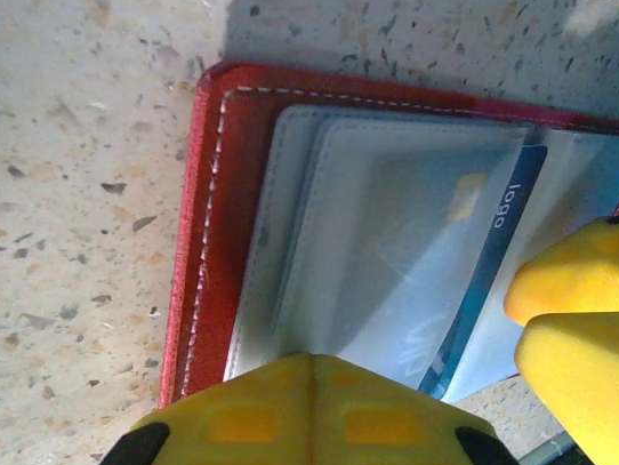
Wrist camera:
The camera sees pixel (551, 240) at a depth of 14 centimetres.
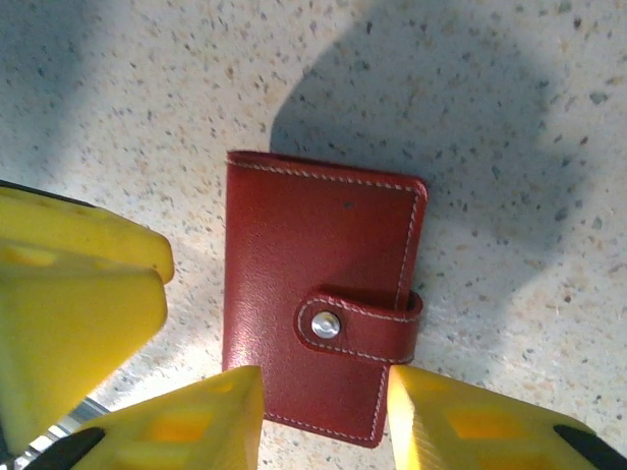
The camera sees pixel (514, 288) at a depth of 13 centimetres.
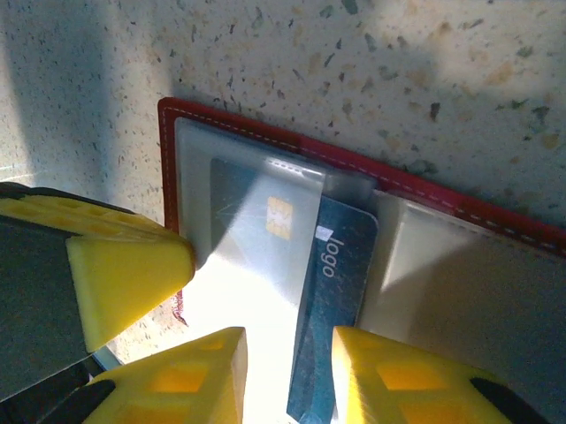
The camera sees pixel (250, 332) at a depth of 13 centimetres.
